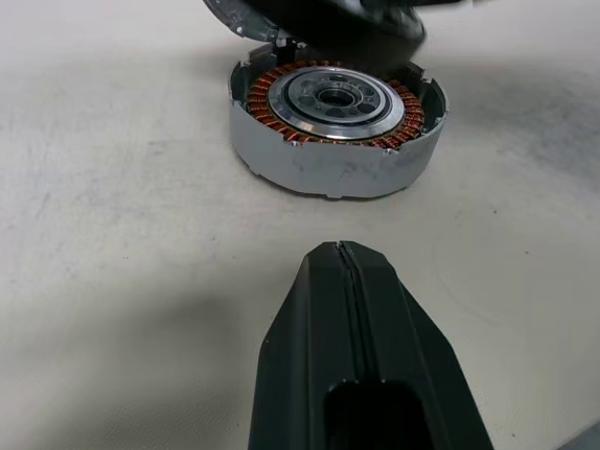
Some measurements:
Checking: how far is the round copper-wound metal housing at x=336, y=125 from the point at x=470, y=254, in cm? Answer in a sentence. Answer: The estimated distance from the point at x=470, y=254 to the round copper-wound metal housing at x=336, y=125 is 7.1 cm.
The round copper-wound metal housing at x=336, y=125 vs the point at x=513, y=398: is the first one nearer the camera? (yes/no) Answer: No
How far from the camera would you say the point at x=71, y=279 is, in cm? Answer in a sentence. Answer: The point at x=71, y=279 has a depth from the camera of 13.0 cm.
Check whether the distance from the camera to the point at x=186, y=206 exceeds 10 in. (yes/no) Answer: No
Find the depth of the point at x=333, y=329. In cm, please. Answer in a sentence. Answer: In this image, the depth of the point at x=333, y=329 is roughly 6.5 cm.
